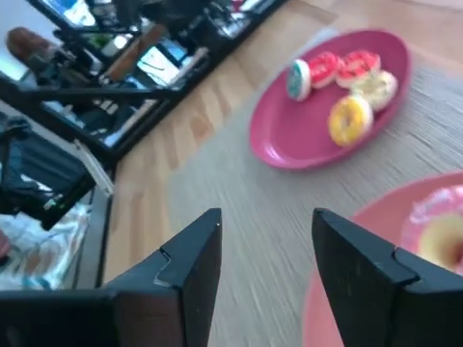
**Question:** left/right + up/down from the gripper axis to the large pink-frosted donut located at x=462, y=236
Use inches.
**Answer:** Move 4.5in right and 1.6in down.

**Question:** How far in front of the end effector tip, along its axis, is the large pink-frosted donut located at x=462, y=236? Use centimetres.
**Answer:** 5.7cm from the fingertips.

